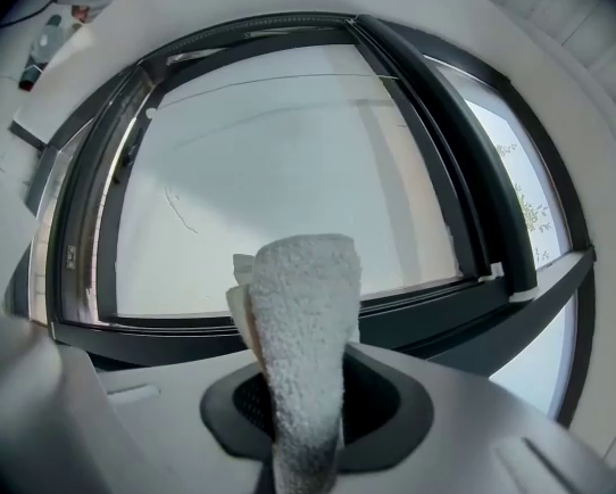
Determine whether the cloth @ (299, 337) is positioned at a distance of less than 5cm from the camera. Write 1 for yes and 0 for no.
0

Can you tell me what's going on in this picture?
A gripper is holding a folded white cloth up in front of a pane of glass with a dark frame, seen through a wide-angle lens.

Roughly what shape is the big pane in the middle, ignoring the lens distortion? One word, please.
Rectangular

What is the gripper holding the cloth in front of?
A dark-framed window

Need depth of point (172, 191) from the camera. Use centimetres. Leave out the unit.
26.4

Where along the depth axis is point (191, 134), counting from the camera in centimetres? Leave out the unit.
28.5

